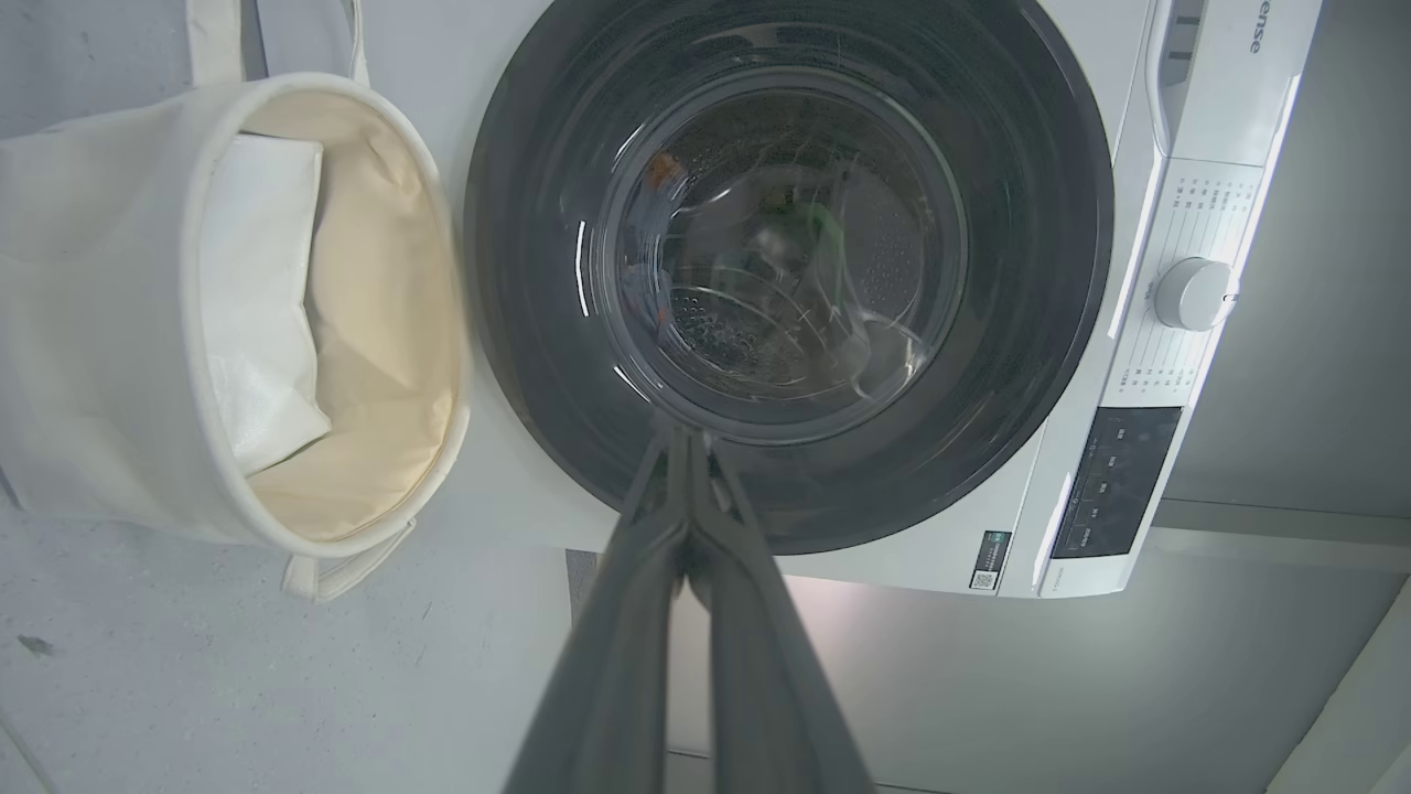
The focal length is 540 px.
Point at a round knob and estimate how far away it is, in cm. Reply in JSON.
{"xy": [1192, 296], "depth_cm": 41.9}
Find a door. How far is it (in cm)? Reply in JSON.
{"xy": [519, 332], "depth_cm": 43.6}
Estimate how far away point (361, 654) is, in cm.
69.0
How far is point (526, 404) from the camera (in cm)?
45.4
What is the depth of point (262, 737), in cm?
54.4
